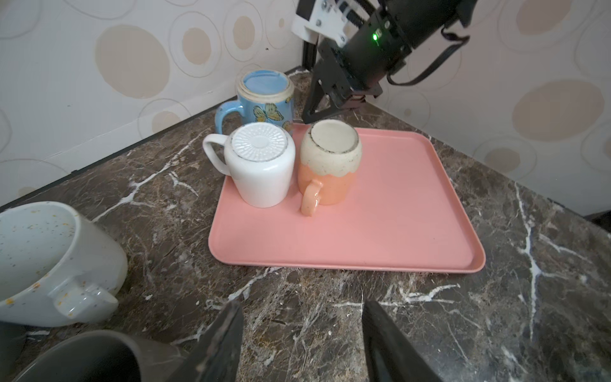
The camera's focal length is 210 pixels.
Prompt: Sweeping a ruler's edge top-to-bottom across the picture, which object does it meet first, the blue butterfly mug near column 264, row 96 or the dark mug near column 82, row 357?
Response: The blue butterfly mug.

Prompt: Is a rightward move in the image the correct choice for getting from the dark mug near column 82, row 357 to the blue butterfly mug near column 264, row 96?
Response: Yes.

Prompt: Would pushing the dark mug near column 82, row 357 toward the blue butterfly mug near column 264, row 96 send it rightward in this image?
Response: Yes.

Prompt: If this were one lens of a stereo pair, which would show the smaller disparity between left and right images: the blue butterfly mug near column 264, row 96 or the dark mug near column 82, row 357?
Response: The blue butterfly mug.

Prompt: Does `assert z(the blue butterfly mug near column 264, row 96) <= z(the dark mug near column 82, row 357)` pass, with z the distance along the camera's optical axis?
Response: No.

